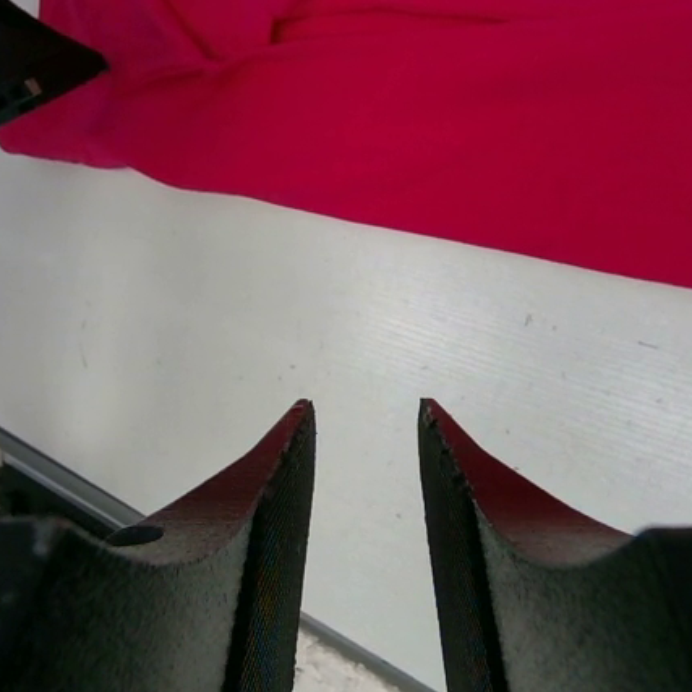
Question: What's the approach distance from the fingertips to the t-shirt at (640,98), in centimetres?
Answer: ~19.3 cm

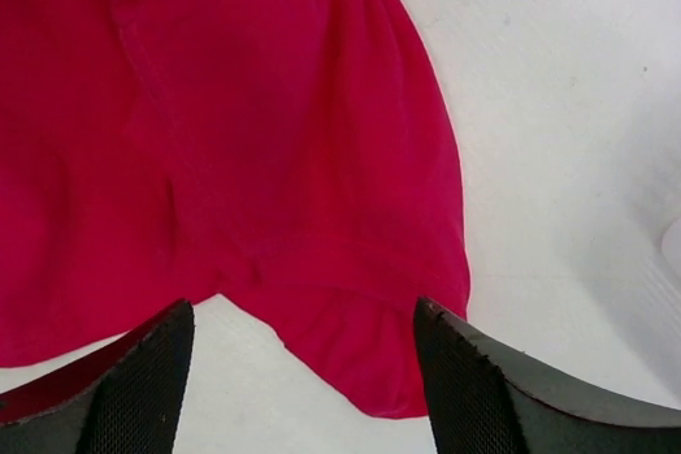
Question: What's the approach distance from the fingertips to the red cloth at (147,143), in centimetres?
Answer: ~12.3 cm

